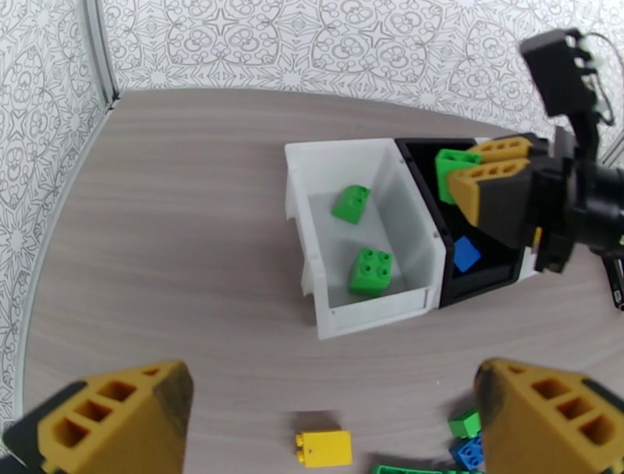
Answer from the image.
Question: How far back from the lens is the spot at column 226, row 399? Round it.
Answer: 0.25 meters

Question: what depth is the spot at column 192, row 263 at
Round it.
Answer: 0.32 meters

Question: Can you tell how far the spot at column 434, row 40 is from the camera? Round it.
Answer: 0.44 meters

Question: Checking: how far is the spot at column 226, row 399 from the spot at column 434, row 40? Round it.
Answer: 0.56 meters

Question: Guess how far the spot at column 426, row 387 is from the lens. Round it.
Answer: 0.28 meters

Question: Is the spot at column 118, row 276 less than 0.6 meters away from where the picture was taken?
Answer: Yes

